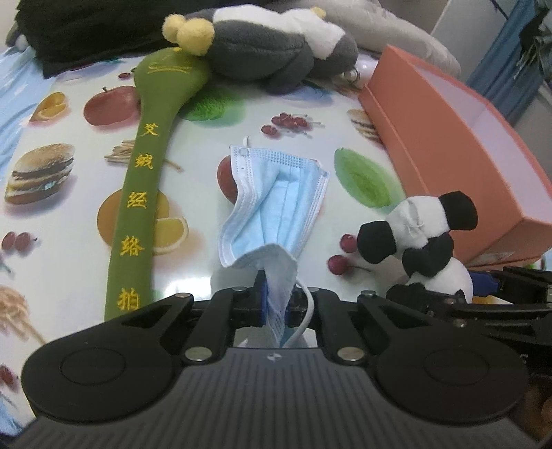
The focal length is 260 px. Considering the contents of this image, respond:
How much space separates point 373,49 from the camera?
603mm

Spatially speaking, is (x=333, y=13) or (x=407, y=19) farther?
(x=407, y=19)

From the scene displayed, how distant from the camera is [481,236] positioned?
7.13 inches

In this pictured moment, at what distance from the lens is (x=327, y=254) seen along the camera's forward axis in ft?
0.722

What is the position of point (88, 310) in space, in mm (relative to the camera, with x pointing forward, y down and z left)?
(143, 68, 136)

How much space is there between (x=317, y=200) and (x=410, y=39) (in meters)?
0.760

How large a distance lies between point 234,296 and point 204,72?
278 millimetres

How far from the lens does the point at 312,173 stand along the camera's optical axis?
0.208m

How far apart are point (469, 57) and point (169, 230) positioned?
2.528 metres

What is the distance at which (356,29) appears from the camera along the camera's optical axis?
506 millimetres

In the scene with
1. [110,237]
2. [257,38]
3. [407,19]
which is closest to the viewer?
[110,237]

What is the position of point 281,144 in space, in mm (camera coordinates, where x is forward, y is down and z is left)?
(288, -83, -6)

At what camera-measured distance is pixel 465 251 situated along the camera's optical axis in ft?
0.652

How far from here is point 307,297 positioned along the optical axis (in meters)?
0.106

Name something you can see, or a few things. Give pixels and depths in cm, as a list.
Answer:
- blue face mask (279, 204): 19.0 cm
- long green plush mallet (141, 193): 17.6 cm

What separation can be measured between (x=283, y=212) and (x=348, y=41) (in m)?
0.337

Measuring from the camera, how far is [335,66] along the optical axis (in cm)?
35.2

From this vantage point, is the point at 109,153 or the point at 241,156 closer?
the point at 241,156
